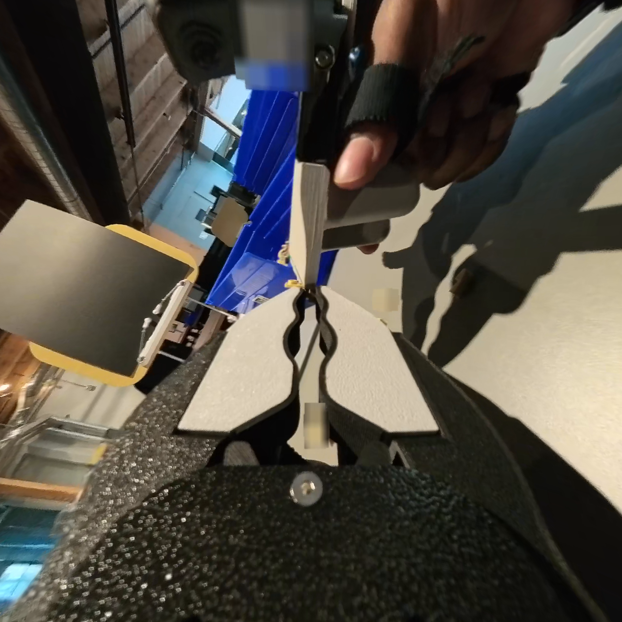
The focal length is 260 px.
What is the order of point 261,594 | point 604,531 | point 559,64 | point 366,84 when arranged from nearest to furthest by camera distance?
point 261,594, point 604,531, point 366,84, point 559,64

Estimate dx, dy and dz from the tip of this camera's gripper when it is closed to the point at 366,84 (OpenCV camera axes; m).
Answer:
(0.023, -0.079, -0.040)

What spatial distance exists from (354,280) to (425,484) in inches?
9.20

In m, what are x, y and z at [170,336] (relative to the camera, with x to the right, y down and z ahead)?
(-2.417, 0.442, 4.481)

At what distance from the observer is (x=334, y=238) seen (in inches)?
6.30

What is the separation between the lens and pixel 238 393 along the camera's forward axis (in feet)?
0.236

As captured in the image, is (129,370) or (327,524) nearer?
(327,524)

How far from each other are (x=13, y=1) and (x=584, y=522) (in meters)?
3.579

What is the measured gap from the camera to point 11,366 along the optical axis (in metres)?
4.462

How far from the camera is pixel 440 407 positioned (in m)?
0.069

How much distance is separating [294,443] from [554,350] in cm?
19.9

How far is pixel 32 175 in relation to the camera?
11.158ft

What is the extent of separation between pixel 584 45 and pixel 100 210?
5.573 meters

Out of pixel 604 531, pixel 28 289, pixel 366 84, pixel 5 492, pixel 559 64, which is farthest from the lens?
pixel 5 492

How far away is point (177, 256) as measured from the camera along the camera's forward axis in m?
0.636

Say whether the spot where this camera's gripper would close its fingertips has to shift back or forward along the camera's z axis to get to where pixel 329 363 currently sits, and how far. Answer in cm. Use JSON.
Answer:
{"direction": "back", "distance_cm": 6.2}

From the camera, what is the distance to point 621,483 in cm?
8.0

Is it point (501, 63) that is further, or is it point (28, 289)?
point (28, 289)

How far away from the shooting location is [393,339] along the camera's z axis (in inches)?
3.61

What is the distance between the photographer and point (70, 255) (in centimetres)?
59.5

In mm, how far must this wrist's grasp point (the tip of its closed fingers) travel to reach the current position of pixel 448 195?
151

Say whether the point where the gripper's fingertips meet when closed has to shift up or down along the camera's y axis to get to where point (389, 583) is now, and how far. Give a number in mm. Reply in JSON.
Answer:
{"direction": "down", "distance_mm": 51}

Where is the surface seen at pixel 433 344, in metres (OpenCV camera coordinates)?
(0.074, 0.020, 0.158)

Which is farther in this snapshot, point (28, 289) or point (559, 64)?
point (28, 289)

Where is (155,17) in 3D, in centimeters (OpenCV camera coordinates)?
(-7.6, -14.3, 12.7)

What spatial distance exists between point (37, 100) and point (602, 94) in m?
4.040

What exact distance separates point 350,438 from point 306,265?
0.260ft
